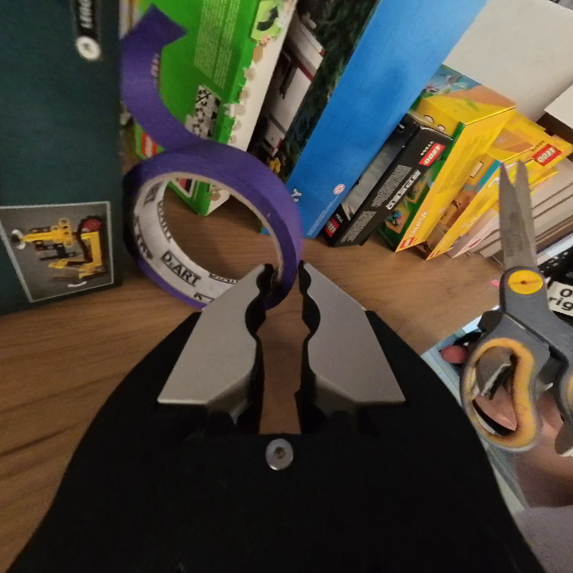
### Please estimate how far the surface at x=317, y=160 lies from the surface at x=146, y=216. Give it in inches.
5.4 inches

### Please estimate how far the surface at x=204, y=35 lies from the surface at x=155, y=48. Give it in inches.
2.1 inches

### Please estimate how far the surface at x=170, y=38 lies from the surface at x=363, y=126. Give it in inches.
5.3 inches

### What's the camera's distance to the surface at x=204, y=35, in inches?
5.8 inches

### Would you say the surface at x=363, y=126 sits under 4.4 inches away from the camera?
No

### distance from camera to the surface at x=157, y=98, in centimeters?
11.5 centimeters

